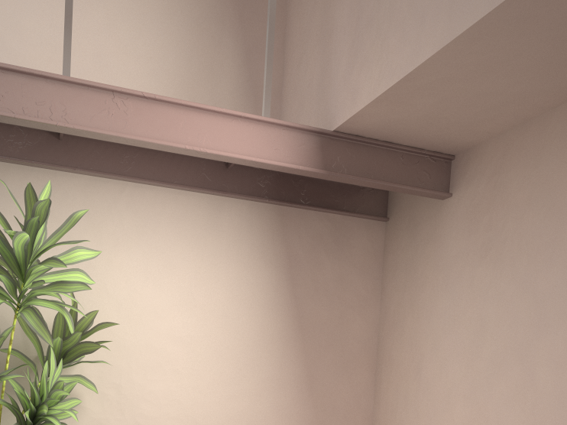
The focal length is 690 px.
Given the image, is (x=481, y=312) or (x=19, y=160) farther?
(x=19, y=160)

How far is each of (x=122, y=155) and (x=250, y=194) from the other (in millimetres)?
706

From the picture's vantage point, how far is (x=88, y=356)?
3.66 metres

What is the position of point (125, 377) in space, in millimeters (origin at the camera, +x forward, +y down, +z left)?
(3694, 864, 857)

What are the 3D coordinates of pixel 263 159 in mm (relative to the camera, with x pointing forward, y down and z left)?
(3387, -229, 90)

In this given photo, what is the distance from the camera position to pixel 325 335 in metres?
4.12

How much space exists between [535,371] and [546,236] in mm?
564

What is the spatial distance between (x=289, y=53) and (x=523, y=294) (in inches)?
81.7

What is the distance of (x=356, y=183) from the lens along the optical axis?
141 inches

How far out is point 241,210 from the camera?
409cm

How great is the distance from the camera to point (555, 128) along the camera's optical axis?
3022 mm

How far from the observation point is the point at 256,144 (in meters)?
3.42

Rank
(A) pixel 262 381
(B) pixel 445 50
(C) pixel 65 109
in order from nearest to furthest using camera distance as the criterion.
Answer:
(B) pixel 445 50 → (C) pixel 65 109 → (A) pixel 262 381

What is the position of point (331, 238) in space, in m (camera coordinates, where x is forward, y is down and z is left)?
(4.24, 0.15, -0.28)

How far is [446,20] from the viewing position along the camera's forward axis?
2.65 m

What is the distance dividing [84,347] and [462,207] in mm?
1983

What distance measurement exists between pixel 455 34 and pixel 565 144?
29.1 inches

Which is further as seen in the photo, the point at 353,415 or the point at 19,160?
the point at 353,415

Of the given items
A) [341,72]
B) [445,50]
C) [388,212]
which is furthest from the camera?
[388,212]

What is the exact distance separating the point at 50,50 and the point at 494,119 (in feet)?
7.51

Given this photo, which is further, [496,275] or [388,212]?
[388,212]

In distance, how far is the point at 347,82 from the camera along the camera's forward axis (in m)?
3.45

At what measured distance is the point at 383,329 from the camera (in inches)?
164
